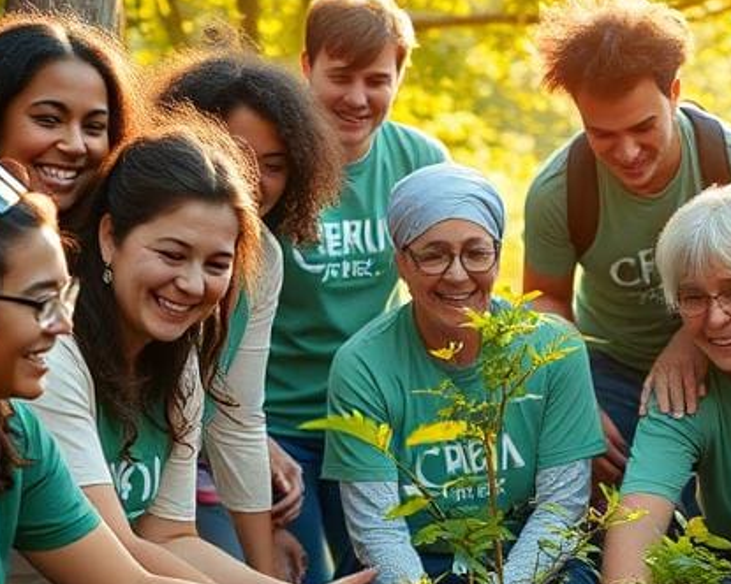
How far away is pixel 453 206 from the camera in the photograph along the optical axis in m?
4.42

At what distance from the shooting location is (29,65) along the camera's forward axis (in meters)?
4.05

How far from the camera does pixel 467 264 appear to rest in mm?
4446

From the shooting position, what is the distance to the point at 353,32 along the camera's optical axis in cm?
515

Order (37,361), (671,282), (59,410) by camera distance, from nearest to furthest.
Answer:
(37,361), (59,410), (671,282)

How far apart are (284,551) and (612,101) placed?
1544mm

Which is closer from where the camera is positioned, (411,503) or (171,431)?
(411,503)

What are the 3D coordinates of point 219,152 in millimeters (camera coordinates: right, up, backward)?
(-320, 308, -3977)

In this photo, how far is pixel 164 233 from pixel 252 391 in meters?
0.91

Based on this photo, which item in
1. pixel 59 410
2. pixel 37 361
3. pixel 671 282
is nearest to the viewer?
pixel 37 361

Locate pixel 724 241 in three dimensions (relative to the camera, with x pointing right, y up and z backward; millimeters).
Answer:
(860, 120, -4275)

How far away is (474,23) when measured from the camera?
1075cm

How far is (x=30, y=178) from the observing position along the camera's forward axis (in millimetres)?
4012

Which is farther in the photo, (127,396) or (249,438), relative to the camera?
(249,438)

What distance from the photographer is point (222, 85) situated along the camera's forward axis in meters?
4.61

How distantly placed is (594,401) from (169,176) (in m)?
1.36

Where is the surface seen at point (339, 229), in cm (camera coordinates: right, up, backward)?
(-8, 19, -537)

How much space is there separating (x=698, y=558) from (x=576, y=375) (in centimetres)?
133

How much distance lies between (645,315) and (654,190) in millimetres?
387

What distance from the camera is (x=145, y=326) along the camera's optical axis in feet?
12.6

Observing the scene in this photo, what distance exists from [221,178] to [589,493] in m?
1.41

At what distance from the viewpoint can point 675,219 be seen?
4.39m

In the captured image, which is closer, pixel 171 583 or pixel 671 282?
pixel 171 583
